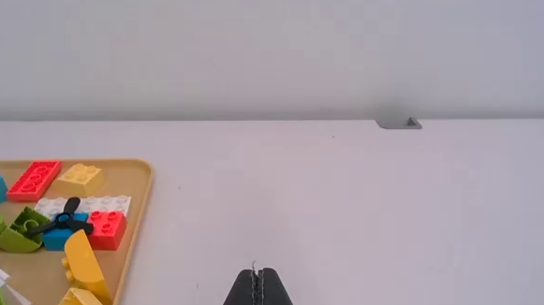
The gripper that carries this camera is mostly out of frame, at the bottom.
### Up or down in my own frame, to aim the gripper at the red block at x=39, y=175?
For pointing at the red block at x=39, y=175, the required vertical shift in the gripper's own frame is down.

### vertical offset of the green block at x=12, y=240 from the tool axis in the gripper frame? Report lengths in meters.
In the end effector's frame, the vertical correction needed to align with the green block at x=12, y=240 is 0.137 m down.

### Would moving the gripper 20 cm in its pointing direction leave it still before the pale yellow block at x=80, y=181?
yes

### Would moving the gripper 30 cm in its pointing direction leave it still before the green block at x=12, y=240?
no

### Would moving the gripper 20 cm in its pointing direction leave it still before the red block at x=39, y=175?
yes

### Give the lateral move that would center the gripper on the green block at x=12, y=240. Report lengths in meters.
Around 0.215 m to the left.

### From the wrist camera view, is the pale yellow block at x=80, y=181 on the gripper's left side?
yes

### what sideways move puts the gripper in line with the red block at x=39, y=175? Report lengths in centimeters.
24.7 cm to the left, roughly.

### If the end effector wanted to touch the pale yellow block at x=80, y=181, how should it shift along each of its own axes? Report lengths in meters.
Go 0.190 m to the left, 0.128 m down and 0.279 m forward.

